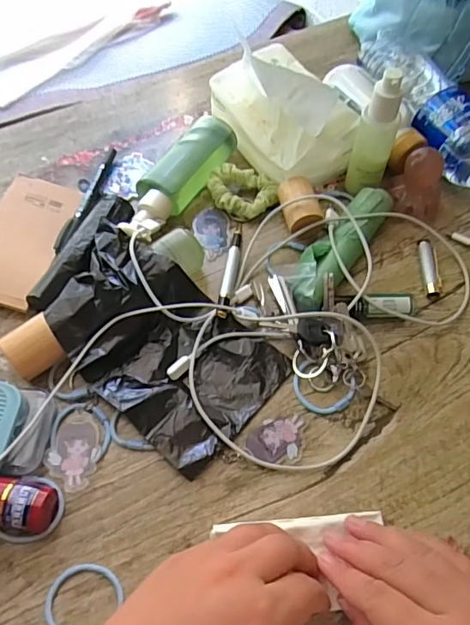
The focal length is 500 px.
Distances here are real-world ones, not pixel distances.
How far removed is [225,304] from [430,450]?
0.632ft

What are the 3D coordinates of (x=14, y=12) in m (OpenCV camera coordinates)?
(-0.392, -0.534, 0.890)

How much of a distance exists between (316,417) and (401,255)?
7.03 inches

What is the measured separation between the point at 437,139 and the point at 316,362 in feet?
0.861

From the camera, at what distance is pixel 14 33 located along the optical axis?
2.851 ft

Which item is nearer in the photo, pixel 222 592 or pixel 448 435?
pixel 222 592

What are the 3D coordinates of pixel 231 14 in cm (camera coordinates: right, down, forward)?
(-0.8, -59.8, 100.7)

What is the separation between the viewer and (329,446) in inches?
14.65

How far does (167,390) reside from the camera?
1.271 ft

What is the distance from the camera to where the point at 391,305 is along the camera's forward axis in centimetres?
41.3

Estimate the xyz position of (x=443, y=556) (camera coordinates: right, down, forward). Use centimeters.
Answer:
(12.2, 14.3, 29.4)

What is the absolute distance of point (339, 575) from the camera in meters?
0.294

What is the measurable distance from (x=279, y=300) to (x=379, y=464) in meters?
0.149

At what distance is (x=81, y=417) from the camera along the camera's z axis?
383mm

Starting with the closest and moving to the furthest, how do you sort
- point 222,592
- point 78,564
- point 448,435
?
point 222,592, point 78,564, point 448,435

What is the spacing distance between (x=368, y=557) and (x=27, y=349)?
0.899 feet

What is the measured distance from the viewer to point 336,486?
1.170 feet

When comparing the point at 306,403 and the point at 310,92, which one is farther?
the point at 310,92

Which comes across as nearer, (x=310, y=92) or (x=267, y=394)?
(x=267, y=394)

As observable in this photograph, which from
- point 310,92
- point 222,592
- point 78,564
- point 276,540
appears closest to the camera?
point 222,592

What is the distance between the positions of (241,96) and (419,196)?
7.89 inches

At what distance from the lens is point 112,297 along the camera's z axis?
1.274ft

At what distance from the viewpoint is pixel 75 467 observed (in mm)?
360
